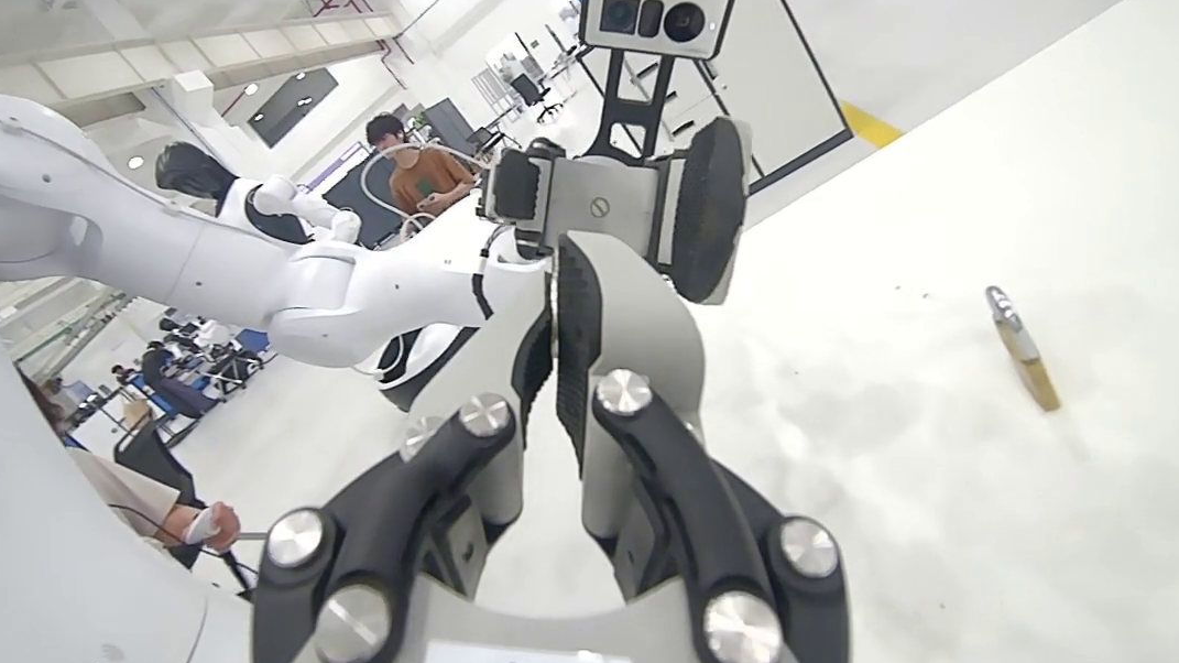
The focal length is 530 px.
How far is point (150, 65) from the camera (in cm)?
464.8
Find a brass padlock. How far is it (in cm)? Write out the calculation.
Location: (1024, 360)
Edges: (989, 285), (1052, 411)
Span in the image = sqrt((1052 - 989)**2 + (411 - 285)**2) = 141 px
True span ~ 6.9 cm
Distance = focal length * true span / span in the image = 530 * 6.9 / 141 = 25.9 cm
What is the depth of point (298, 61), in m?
5.795
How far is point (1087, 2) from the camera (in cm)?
176.9
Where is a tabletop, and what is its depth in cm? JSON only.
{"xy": [1084, 155], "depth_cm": 34.3}
